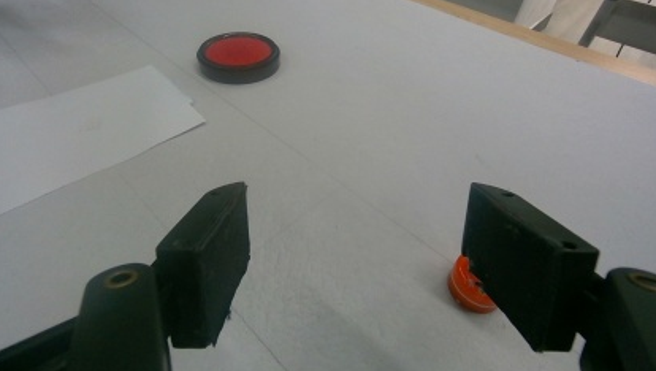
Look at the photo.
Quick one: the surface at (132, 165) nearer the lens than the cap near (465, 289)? no
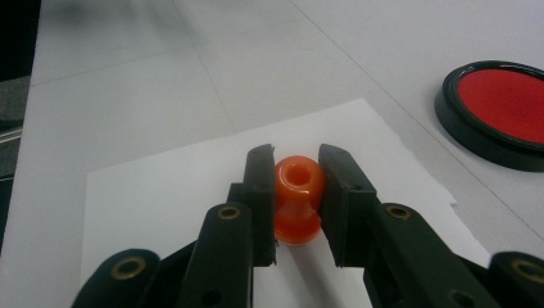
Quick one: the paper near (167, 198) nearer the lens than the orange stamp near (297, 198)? no
